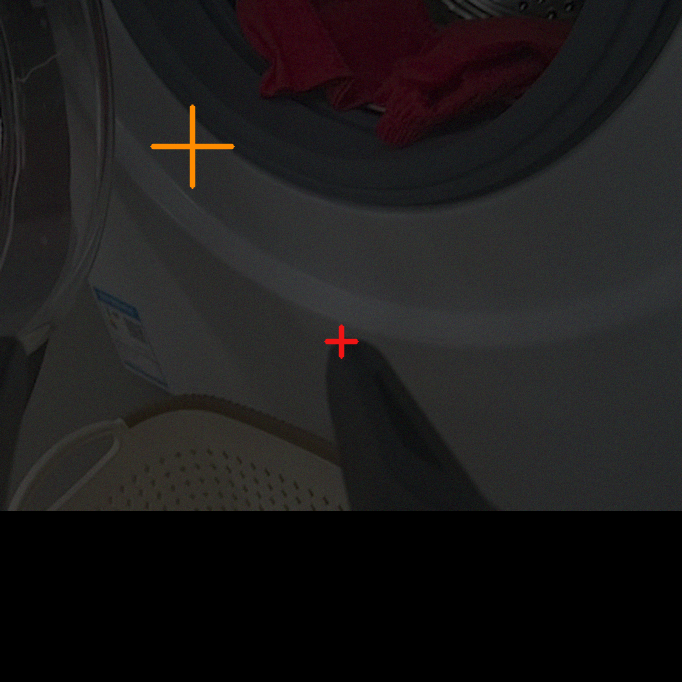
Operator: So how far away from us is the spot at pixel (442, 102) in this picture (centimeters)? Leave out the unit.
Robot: 42.3
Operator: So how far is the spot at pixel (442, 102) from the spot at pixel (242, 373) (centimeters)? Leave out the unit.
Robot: 26.3
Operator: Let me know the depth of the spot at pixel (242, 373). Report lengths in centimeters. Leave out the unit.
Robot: 57.8
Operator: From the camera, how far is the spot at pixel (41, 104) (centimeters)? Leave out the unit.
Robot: 28.3
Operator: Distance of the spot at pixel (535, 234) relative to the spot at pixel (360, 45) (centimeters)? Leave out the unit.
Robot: 16.9
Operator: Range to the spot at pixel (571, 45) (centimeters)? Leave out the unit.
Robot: 30.8
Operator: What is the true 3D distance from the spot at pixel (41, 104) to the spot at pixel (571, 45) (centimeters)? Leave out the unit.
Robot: 20.3
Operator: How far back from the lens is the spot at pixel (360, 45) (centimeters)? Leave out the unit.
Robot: 47.1
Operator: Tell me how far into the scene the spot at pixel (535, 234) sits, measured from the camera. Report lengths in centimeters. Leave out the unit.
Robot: 37.3
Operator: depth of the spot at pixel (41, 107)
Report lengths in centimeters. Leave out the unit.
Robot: 28.3
